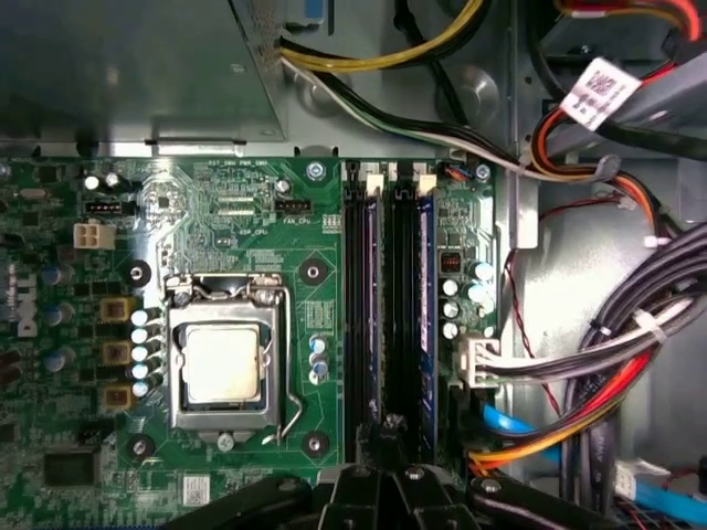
Operator: Depth to the silver processor socket at (222, 363), please.
Robot: around 18 centimetres
Operator: Depth to the spot at (288, 83), please.
Robot: around 20 centimetres
Operator: Depth to the spot at (284, 511), please.
Robot: around 9 centimetres
Operator: Depth to the spot at (92, 94), please.
Robot: around 14 centimetres
